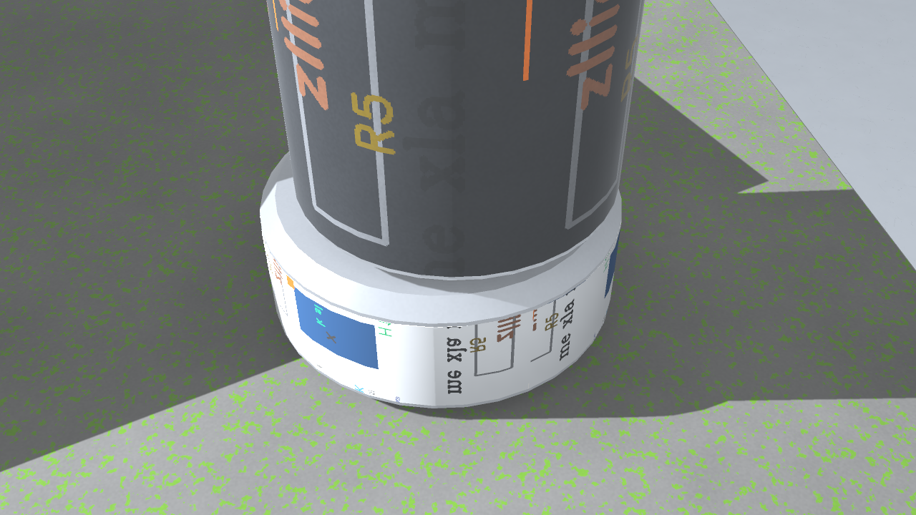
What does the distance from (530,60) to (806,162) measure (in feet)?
0.51

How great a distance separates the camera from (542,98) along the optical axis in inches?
6.54

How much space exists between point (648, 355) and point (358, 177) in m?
0.09

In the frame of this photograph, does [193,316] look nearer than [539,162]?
No

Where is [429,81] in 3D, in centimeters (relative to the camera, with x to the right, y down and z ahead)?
(-0.5, -3.0, 16.0)

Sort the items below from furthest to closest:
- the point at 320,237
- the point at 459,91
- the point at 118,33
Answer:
the point at 118,33 > the point at 320,237 > the point at 459,91

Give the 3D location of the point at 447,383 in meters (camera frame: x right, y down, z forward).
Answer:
(-0.002, 0.027, 0.206)

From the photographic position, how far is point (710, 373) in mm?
224

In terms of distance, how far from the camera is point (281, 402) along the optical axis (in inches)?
8.57

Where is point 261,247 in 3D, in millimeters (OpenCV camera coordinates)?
(-53, -3, 258)

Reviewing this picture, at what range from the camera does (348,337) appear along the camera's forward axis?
0.665 feet

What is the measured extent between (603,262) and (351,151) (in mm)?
64

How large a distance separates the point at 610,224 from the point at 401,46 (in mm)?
77

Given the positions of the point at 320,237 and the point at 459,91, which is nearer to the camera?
the point at 459,91

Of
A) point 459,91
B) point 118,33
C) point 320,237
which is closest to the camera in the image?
point 459,91

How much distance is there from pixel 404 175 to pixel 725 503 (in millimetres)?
96

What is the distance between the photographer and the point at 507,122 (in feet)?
0.55

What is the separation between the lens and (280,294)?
0.22m

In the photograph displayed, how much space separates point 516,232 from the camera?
0.606 feet

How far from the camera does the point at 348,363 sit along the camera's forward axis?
209 millimetres

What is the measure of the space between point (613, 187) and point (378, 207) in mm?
53

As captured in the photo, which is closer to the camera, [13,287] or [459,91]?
[459,91]

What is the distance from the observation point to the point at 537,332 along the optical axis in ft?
0.67
